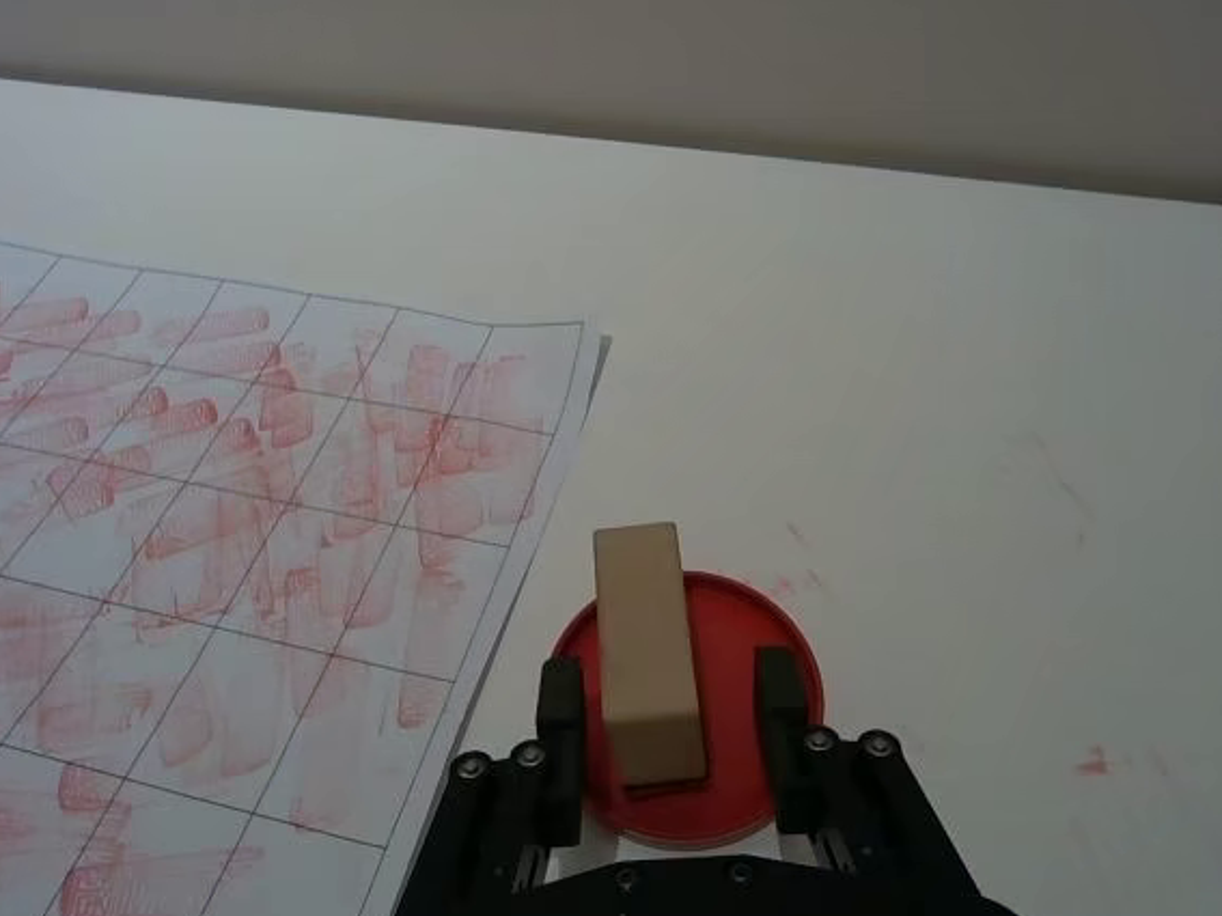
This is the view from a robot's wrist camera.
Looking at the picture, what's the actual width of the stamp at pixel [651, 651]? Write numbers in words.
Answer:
Two centimetres.
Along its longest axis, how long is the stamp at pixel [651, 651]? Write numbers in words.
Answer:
Five centimetres.
